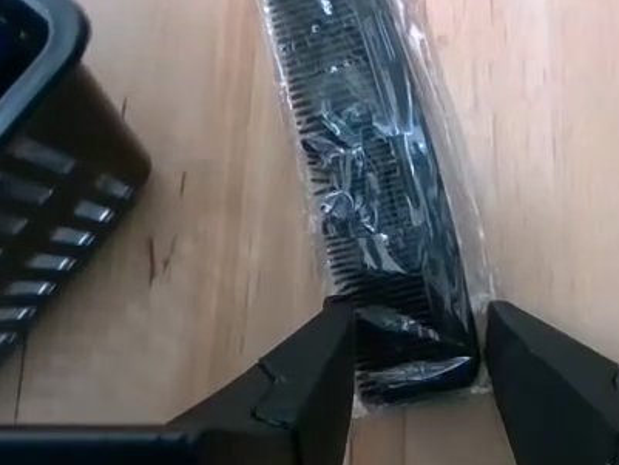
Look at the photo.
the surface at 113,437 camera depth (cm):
4
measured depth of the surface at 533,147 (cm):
11
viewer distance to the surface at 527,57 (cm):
12
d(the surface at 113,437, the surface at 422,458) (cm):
8
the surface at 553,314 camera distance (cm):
10
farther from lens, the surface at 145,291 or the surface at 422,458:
surface at 145,291
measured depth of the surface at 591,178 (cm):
11
